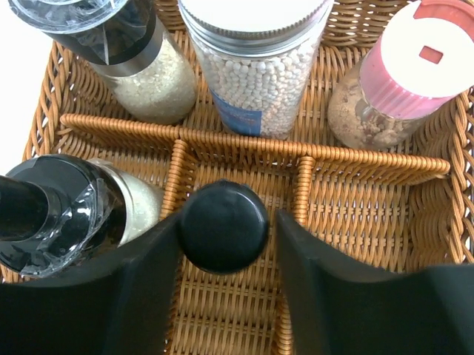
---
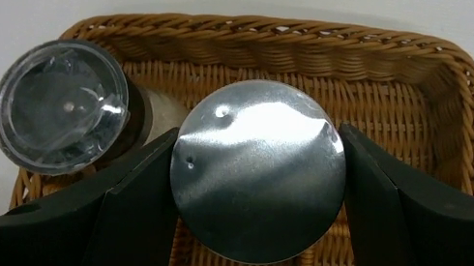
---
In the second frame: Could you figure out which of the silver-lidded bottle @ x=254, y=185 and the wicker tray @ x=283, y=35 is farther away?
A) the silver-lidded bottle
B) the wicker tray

B)

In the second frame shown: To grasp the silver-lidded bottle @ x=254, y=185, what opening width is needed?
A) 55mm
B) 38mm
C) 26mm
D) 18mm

A)

